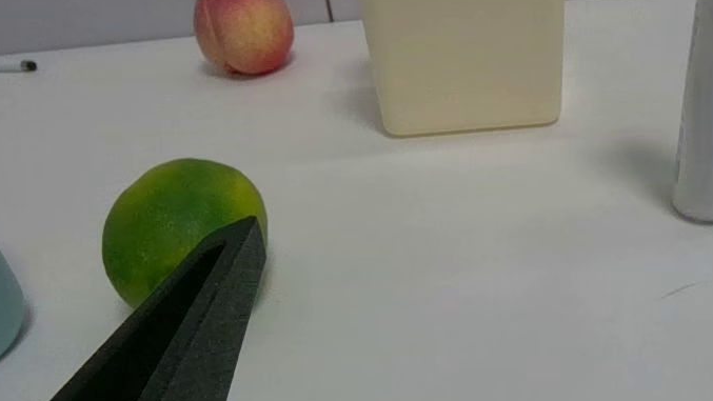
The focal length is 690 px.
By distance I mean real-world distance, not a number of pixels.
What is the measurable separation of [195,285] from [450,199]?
0.906 feet

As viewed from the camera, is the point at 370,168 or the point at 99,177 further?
the point at 99,177

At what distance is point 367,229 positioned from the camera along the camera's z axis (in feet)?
1.182

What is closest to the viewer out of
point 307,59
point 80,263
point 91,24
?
point 80,263

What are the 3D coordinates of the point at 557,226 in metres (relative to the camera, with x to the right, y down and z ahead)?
(0.101, 0.013, 0.335)

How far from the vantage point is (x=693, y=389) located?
0.234m

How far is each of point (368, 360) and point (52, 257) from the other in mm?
197

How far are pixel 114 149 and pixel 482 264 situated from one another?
282 millimetres

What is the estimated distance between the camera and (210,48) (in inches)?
21.93

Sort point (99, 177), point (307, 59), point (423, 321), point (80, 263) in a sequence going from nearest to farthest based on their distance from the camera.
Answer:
point (423, 321) < point (80, 263) < point (99, 177) < point (307, 59)

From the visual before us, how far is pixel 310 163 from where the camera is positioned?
43.1 centimetres

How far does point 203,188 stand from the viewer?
29.6cm

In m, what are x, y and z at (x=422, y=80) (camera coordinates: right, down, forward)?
(0.040, -0.069, 0.405)

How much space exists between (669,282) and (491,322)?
83mm

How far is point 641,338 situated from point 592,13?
1.312 ft

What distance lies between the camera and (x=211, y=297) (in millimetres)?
101

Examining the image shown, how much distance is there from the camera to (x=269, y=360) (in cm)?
28.9

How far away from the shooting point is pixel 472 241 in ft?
1.103

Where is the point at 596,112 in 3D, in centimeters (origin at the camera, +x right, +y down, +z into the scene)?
(15.5, -5.7, 43.0)

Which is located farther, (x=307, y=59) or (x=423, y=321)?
(x=307, y=59)

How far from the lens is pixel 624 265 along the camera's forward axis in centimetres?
30.0

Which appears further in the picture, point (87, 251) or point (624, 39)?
point (624, 39)

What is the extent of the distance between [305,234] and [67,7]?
0.440 metres
